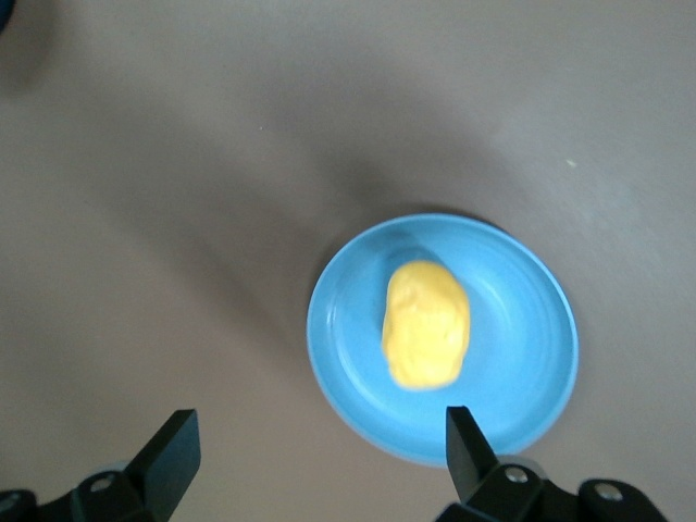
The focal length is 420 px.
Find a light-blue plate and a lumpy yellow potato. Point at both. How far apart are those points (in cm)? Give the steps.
Light-blue plate: at (516, 381), depth ≈ 30.3 cm
Lumpy yellow potato: at (426, 328), depth ≈ 26.8 cm
Difference across the image ≈ 8.3 cm
Depth difference = 30.3 - 26.8 = 3.5 cm
Straight-line distance = √(difference across the image² + depth difference²) = √(8.3² + 3.5²) = 9.0 cm
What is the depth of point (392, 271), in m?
0.316
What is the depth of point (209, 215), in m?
0.365
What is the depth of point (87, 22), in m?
0.362
